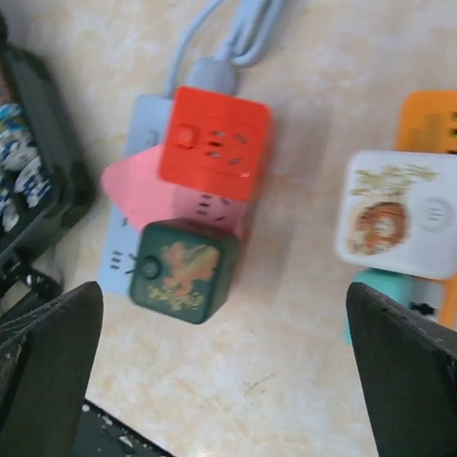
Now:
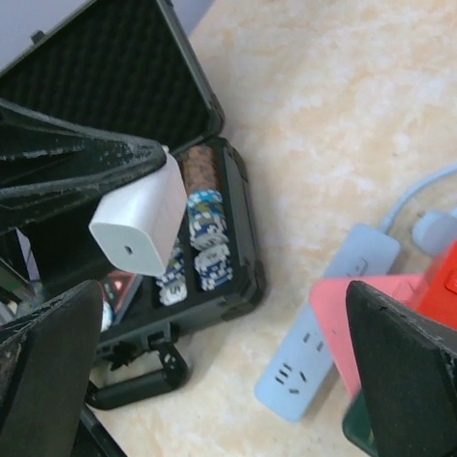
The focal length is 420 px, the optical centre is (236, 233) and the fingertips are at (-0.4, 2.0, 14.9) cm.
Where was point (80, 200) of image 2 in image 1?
out of view
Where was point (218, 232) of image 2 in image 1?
[23, 147]
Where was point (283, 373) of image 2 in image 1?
[115, 260]
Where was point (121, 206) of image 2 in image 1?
out of view
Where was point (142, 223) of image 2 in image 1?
out of view
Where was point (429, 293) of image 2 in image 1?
[164, 154]
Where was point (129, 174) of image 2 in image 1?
out of view
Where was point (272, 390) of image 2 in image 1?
[110, 277]
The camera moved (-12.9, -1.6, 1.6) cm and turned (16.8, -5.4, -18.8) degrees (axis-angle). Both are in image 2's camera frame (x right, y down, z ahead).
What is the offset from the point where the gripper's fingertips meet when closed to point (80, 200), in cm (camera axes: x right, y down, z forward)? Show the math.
Same point in image 1: out of view, so can't triangulate
Depth ≈ 17.1 cm
Right of the camera = (x - centre x) × depth / focal length = (80 - 236) × 17.1 / 420 = -6.4 cm
Down from the camera = (y - centre y) × depth / focal length = (200 - 233) × 17.1 / 420 = -1.3 cm
Offset = (right, down, depth) - fingertips = (-6.4, -1.3, 17.1) - (-0.4, 2.0, 14.9) = (-6.0, -3.3, 2.2) cm
Is that point where the fingertips would close? no
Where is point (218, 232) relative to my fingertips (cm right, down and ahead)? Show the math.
Same point in image 1: (23, 147)
Lens distortion: small
Corrected for the turn = (23, 147) rotated by (-16.8, 5.4, 18.8) degrees = (93, 217)
Shift in x = 93 - 218 = -125 px
Pixels from centre = 93 - 236 = -143 px
Depth = (focal length × move right - pixels from centre × move ahead) / shift = (420 × (-12.9) - (-143) × 1.6) / (-125) = (-5418 - (-228.8)) / (-125) = -5189.2 / (-125) = 41.5 cm
Right of the camera = (x - centre x) × depth / focal length = (218 - 236) × 41.5 / 420 = -1.8 cm
Down from the camera = (y - centre y) × depth / focal length = (232 - 233) × 41.5 / 420 = -0.1 cm
Offset = (right, down, depth) - fingertips = (-1.8, -0.1, 41.5) - (-0.4, 2.0, 14.9) = (-1.4, -2.1, 26.6) cm
Is that point where the fingertips would close? no
